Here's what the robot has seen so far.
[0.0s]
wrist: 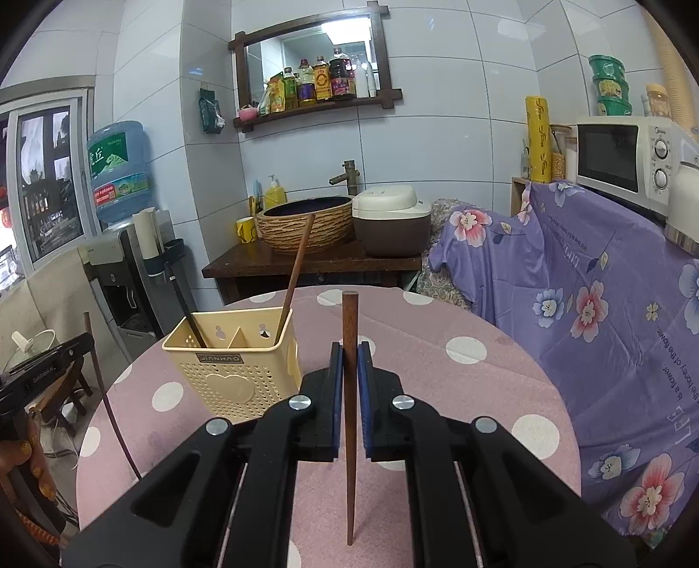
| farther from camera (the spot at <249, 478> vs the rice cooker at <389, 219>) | the rice cooker at <389, 219> |
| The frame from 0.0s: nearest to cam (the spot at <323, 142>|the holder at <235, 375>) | the holder at <235, 375> |
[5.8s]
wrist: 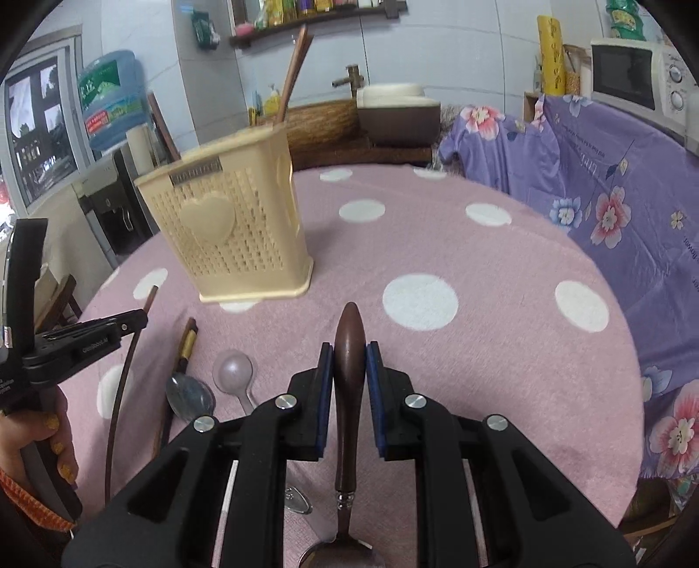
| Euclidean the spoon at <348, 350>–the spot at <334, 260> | 19 cm |
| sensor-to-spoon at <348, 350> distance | 12 cm |
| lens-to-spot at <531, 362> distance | 17 cm |
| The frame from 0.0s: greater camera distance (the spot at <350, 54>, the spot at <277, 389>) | the spot at <350, 54> |
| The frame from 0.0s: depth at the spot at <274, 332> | 29 cm |
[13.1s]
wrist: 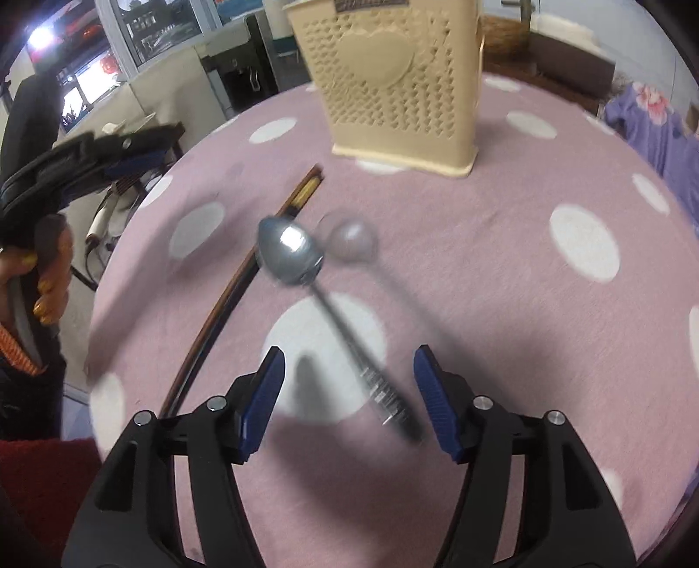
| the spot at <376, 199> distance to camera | 19 cm |
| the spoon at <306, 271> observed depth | 16 cm |
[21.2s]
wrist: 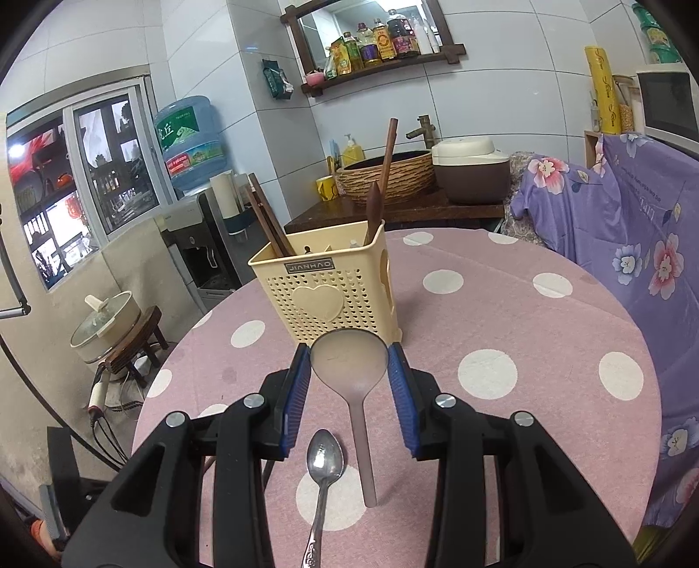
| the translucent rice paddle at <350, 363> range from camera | 13 cm |
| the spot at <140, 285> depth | 90 cm |
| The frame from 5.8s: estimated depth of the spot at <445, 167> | 67 cm |
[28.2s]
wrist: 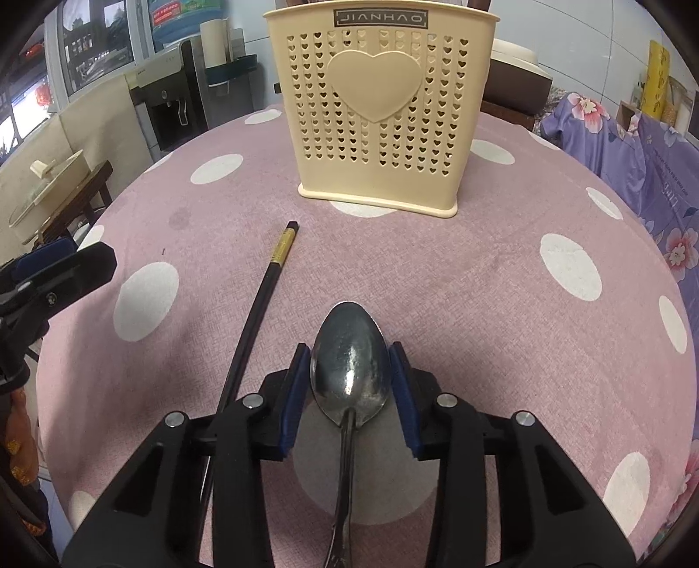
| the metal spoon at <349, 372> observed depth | 11 cm |
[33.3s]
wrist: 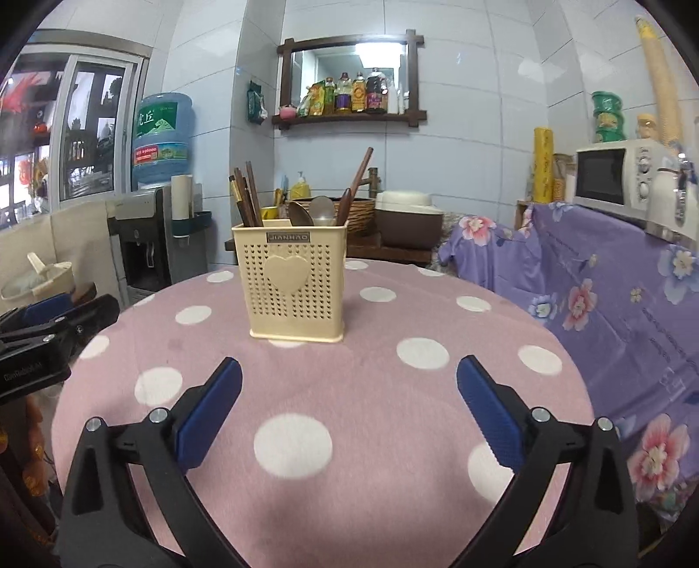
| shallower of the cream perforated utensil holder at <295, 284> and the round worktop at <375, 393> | the round worktop |
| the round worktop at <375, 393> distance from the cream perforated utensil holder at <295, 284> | 16 cm |
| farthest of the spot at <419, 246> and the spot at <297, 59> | the spot at <297, 59> |
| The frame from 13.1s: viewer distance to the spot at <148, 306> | 18 cm |
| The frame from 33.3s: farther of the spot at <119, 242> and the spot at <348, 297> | the spot at <119, 242> |
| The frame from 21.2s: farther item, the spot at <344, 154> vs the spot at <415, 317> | the spot at <344, 154> |
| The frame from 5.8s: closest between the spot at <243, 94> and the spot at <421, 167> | the spot at <421, 167> |
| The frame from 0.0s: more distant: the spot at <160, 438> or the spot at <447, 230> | the spot at <447, 230> |
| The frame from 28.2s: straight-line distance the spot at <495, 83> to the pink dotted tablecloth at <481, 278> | 63 cm |
